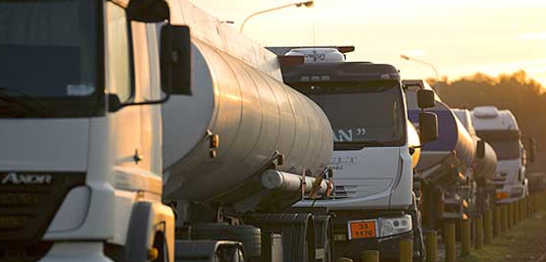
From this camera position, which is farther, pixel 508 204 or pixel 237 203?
pixel 508 204

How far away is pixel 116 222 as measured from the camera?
11053mm

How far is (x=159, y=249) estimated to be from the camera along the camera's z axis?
12.2 meters

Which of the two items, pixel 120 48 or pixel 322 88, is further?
pixel 322 88

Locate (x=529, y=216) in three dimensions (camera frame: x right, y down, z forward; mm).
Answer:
(9729, 3231, 64448)

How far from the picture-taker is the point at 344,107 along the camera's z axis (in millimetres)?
22901

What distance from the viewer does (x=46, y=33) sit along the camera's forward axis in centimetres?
1090

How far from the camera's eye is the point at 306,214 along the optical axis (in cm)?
1847

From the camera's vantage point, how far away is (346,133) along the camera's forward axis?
902 inches

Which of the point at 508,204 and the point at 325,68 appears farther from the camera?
the point at 508,204

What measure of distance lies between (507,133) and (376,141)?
40.1 meters

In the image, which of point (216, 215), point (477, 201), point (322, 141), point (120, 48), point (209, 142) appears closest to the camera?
point (120, 48)

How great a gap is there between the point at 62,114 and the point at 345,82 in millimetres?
12313

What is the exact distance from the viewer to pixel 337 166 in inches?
902

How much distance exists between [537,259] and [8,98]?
2311 cm

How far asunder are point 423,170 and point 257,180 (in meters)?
18.7

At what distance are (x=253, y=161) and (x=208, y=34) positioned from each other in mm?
1262

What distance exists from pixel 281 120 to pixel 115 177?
5904 mm

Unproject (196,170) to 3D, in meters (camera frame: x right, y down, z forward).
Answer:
(-0.63, 0.32, 14.02)

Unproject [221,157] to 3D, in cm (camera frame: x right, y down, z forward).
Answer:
(-44, 23, 1449)

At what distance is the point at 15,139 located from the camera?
35.6 ft

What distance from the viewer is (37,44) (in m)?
10.9

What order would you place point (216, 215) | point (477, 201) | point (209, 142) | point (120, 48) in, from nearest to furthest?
point (120, 48)
point (209, 142)
point (216, 215)
point (477, 201)
